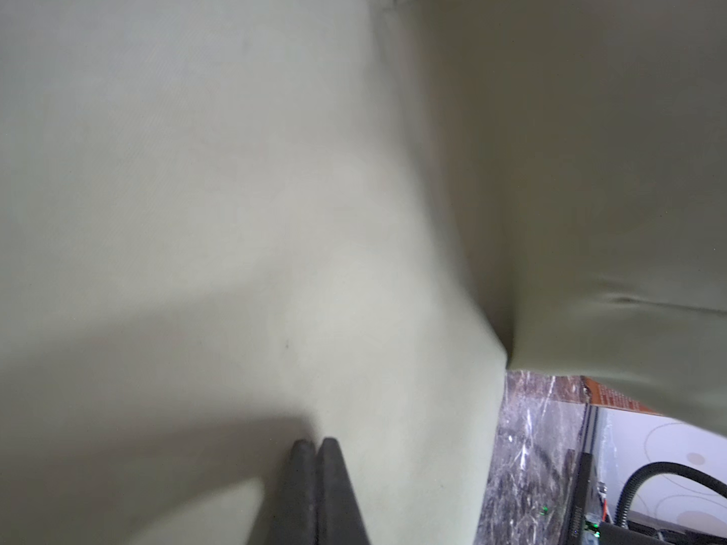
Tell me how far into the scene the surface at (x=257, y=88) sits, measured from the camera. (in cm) The depth is 8.0 cm.
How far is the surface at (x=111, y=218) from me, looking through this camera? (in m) I'd estimate 0.059 m.
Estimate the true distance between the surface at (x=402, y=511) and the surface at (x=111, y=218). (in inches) Best guess: 4.9 in.
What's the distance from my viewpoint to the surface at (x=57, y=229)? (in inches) 2.1 in or so.
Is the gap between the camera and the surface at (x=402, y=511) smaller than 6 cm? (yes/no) no
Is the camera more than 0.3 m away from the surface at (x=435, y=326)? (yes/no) no
